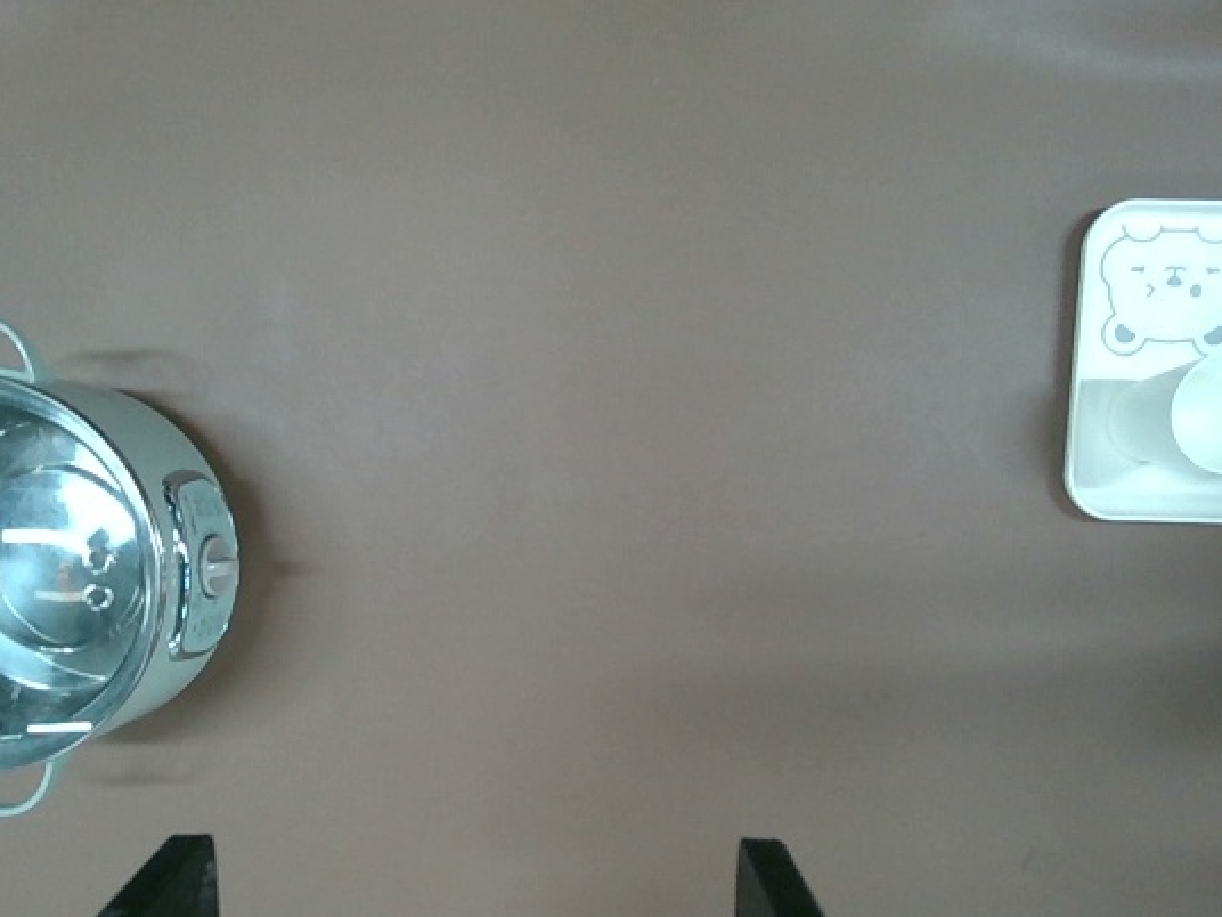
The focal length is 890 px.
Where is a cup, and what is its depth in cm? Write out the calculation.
Pixel: (1220, 418)
Opposite edges: (1182, 368), (1182, 466)
Size in pixels = 466 - 368 = 98 px
Actual size ≈ 6.1 cm
Depth = focal length * actual size / size in pixels = 890 * 6.1 / 98 = 55.4 cm
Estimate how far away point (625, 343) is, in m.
0.64
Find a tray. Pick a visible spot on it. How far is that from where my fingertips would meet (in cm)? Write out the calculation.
Where the fingertips would meet: pixel (476, 887), depth ≈ 16.4 cm
Tray: pixel (1100, 452), depth ≈ 62.3 cm
Forward = object depth - fingertip depth = 62.3 - 16.4 = 45.9 cm
Right of the fingertips ≈ 41.5 cm
Down from the fingertips ≈ -13.3 cm
Total distance = sqrt(forward^2 + right^2 + down^2) = sqrt(45.9^2 + 41.5^2 + (-13.3)^2) = 63.3 cm
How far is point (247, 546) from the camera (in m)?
0.66
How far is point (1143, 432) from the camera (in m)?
0.59
